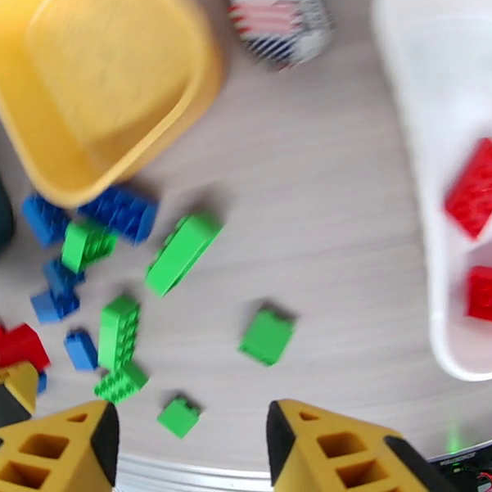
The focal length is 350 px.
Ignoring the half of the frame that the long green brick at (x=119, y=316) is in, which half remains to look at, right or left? right
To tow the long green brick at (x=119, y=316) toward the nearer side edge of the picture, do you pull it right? no
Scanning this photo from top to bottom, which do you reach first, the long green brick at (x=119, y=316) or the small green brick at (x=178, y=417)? the long green brick
